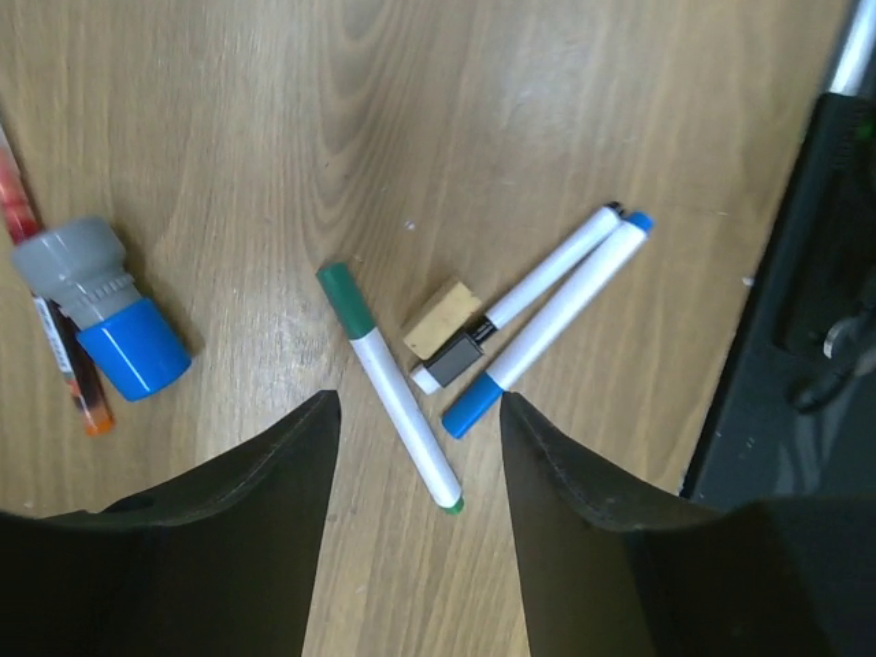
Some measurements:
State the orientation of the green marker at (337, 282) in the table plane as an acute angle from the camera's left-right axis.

65 degrees

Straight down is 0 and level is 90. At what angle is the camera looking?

15 degrees

